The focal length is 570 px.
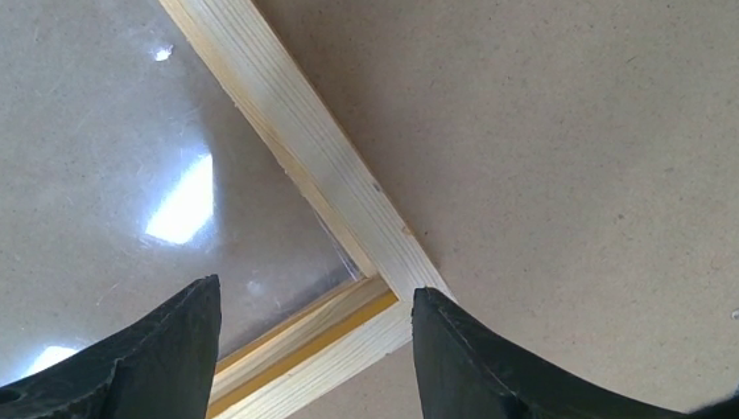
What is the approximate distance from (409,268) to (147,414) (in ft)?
0.322

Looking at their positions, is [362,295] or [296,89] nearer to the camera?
[296,89]

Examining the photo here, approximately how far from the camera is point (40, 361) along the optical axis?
18.6cm

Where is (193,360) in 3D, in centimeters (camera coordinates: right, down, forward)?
(-3.7, 3.2, 11.7)

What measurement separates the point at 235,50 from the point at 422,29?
2.25 inches

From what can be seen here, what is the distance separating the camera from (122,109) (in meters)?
0.163

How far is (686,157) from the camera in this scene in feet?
0.652

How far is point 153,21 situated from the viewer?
0.156 m

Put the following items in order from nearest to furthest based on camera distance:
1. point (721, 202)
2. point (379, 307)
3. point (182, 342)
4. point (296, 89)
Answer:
point (182, 342)
point (296, 89)
point (379, 307)
point (721, 202)

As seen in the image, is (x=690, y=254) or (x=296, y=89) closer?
(x=296, y=89)

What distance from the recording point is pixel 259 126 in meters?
0.161

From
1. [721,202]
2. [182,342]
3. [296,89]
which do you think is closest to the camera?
[182,342]

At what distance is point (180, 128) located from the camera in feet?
0.550

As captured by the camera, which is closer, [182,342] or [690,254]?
[182,342]

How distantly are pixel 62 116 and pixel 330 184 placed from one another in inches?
3.20

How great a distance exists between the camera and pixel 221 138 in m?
0.171

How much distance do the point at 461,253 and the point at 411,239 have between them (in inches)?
1.42

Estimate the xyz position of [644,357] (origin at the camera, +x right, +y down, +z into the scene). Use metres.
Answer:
(0.106, 0.057, 0.227)

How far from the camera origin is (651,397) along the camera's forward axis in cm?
23.5

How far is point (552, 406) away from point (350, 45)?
124 millimetres

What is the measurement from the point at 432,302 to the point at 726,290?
15.1 cm

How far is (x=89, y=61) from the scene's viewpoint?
157 millimetres

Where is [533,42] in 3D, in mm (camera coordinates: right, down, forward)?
(49, -50, 177)
